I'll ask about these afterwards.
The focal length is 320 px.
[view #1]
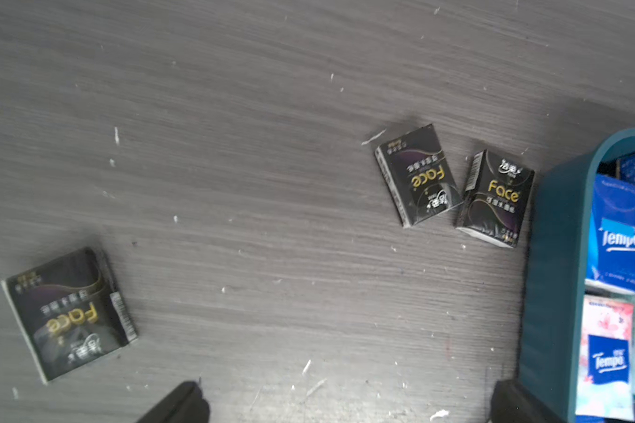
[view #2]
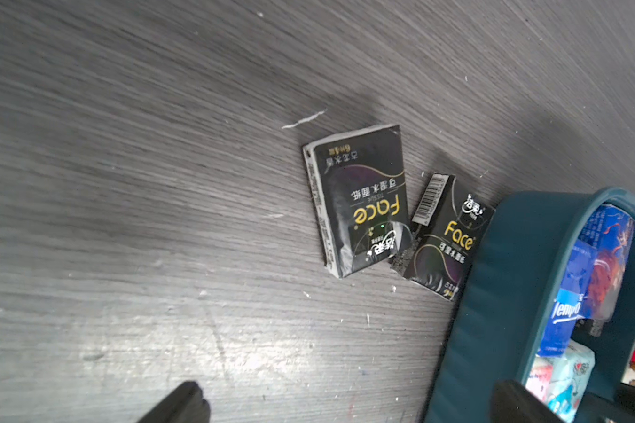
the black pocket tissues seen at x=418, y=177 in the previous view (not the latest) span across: 4.9 cm
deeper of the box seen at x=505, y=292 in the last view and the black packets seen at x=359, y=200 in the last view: the box
